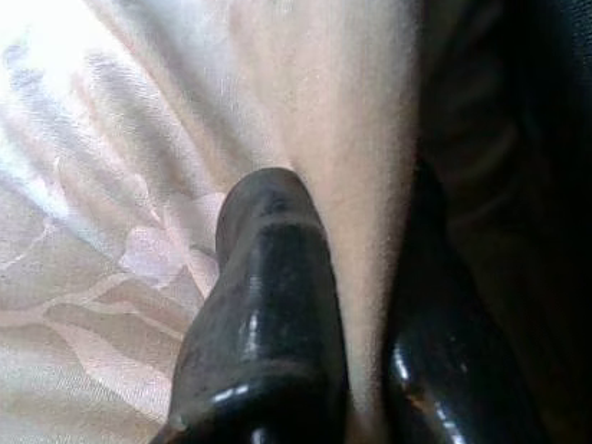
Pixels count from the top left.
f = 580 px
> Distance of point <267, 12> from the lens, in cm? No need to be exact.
Approx. 10 cm.
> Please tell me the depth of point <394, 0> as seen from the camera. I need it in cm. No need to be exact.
Approx. 7 cm.
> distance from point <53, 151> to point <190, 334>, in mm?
Approx. 72 mm.
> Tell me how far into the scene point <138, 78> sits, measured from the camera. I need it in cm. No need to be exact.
Approx. 11 cm.
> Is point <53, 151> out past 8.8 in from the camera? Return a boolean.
False
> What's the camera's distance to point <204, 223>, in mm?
Approx. 104 mm.
